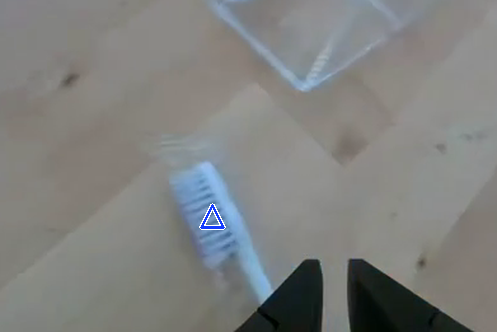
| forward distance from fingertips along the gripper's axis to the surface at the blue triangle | 0.028 m. |
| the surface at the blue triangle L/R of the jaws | Left. |
